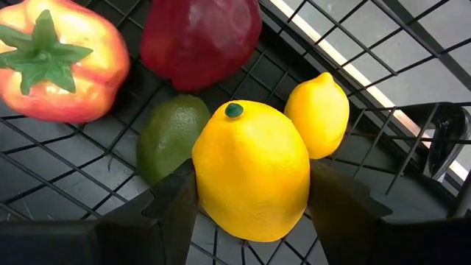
(1) In the robot's view, is the yellow lemon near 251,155 narrower than 3 centimeters? True or false?
Solution: false
(2) When the green fruit near 171,132 is moved to the orange-red pepper, does it go right or left in the photo?
Solution: left
(3) Seen from the wrist camera, is moving the green fruit near 171,132 toward the green leafy cap near 43,57 a move to the right or to the left?
Solution: left
